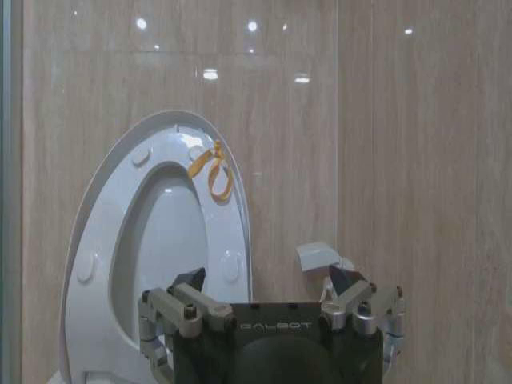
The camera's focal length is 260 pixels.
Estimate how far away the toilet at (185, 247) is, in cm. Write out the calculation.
Real size ~ 38.3 cm
Edges: (70, 246), (250, 249)
Size in the image = sqrt((250 - 70)**2 + (249 - 246)**2) = 180 px
Depth = focal length * real size / size in the image = 260 * 38.3 / 180 = 55.3 cm
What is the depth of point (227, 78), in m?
0.87
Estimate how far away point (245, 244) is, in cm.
53.4
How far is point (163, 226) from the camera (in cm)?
60.5
